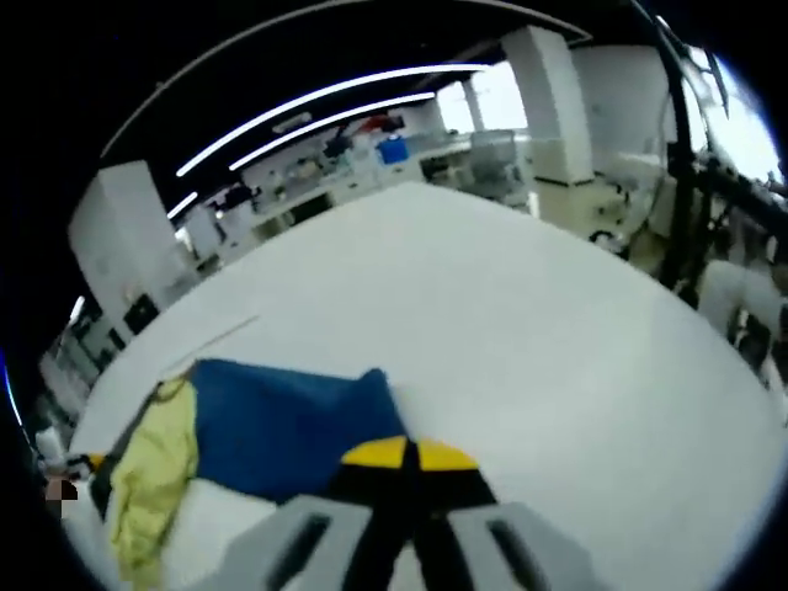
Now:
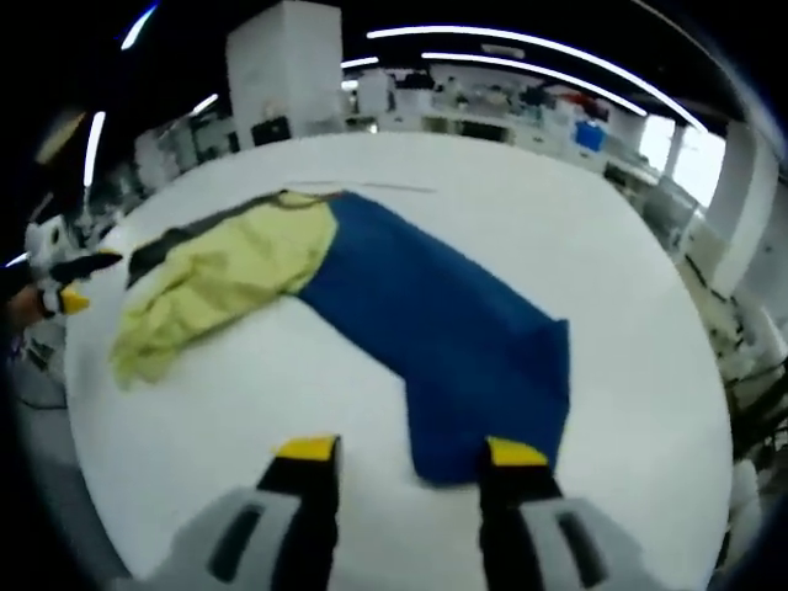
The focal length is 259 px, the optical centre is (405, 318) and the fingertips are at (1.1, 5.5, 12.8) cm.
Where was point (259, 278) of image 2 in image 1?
[167, 475]
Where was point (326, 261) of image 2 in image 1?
[199, 438]
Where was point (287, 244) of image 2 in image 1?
[171, 436]
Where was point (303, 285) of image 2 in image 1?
[196, 465]
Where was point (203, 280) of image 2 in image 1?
[138, 494]
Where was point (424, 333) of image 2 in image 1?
[282, 457]
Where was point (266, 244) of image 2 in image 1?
[160, 442]
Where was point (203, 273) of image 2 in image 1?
[136, 489]
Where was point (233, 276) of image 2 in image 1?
[153, 481]
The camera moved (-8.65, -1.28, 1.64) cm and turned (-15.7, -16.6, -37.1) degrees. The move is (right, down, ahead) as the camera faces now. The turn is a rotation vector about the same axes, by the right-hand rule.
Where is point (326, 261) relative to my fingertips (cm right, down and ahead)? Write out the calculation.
Same point in image 1: (199, 438)
Lens distortion: too large to triangulate
Estimated depth ≈ 22.1 cm
Right of the camera ≈ -7.0 cm
Down from the camera ≈ -5.1 cm
Offset = (right, down, depth) − fingertips = (-7.0, -5.1, 22.1) − (1.1, 5.5, 12.8) = (-8.1, -10.6, 9.3) cm
Is that point where the fingertips would close? no
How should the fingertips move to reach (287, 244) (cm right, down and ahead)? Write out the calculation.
Same point in image 1: (171, 436)
Lens distortion: too large to triangulate
Estimated depth ≈ 24.8 cm
Right of the camera ≈ -12.6 cm
Down from the camera ≈ -8.0 cm
Offset = (right, down, depth) − fingertips = (-12.6, -8.0, 24.8) − (1.1, 5.5, 12.8) = (-13.7, -13.5, 12.0) cm
Is that point where the fingertips would close? no
